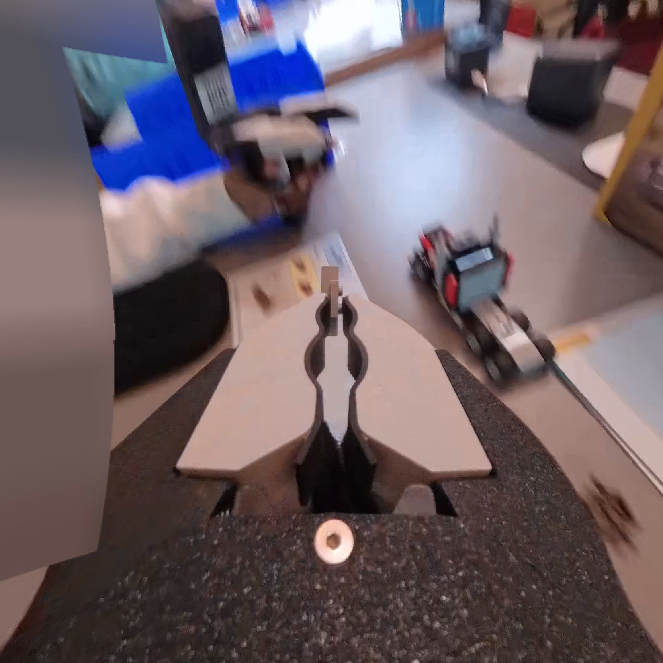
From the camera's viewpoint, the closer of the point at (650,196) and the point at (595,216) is the point at (650,196).
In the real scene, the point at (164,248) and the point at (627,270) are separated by 423 millimetres, point to point.
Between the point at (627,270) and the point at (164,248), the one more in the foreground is the point at (627,270).
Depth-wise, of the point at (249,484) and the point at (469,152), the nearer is the point at (249,484).
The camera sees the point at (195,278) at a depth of 331 millimetres.
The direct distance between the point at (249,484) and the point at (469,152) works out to 435 millimetres.
